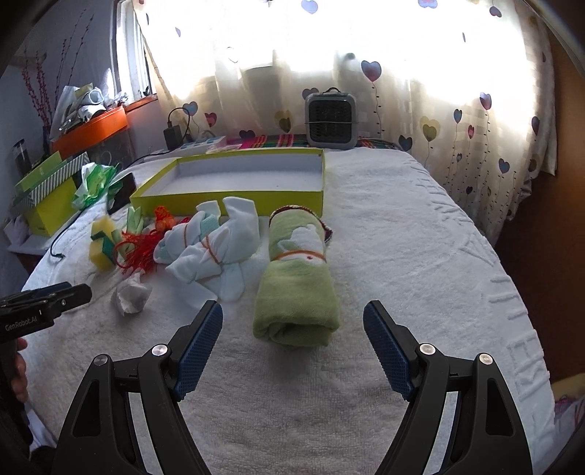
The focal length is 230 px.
Q1. Tell me the distance between the rolled green towel at (296, 285) and the point at (437, 219). Answer in inches. Digits only.
A1. 8.6

Q2. farther from camera: the point at (136, 192) or the rolled green towel at (296, 285)?
A2. point at (136, 192)

Q3. Can you tell how far the small grey heater at (331, 121) is from the camera in inches? Digits only.
A3. 16.8

